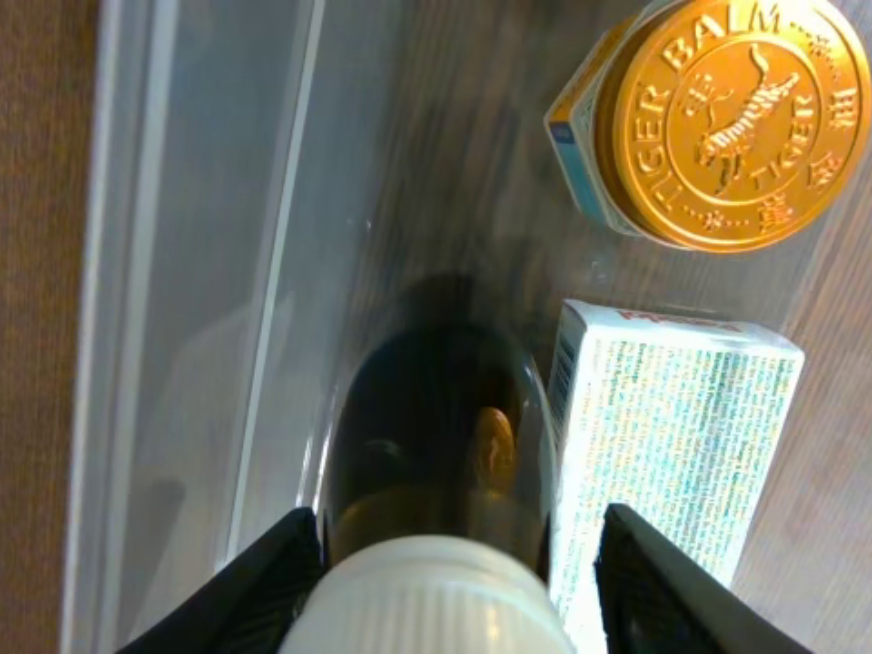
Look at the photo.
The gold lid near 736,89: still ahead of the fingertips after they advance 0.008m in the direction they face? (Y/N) Y
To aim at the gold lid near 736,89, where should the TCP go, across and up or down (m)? Right: 0.039m, up: 0.066m
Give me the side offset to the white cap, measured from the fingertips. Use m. Left: 0.003m
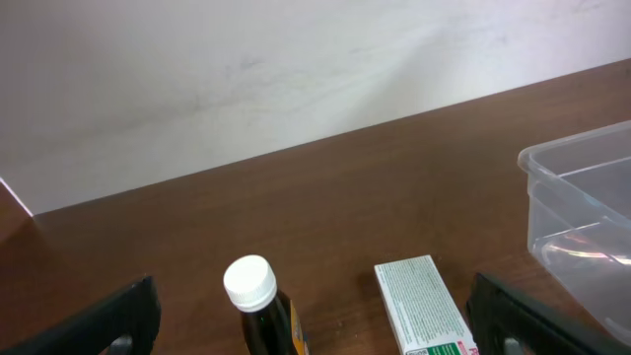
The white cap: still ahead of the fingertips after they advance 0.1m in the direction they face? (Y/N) N
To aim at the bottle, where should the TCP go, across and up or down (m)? Left: 0.026m, down: 0.084m
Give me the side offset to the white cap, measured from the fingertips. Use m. Left: 0.036m
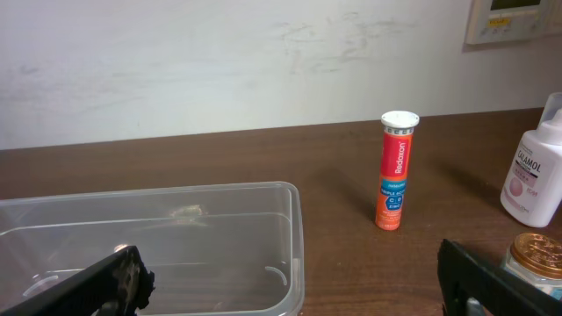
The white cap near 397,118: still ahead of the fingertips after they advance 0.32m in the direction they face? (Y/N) N
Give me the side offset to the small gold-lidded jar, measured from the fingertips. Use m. Right: 0.203m
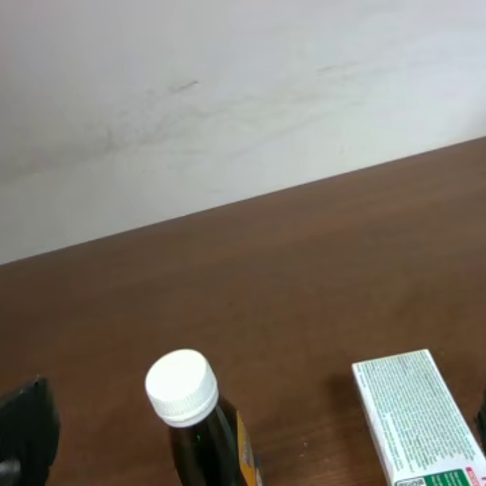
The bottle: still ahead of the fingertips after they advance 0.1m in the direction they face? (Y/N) N
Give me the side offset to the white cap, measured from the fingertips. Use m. Left: 0.036m
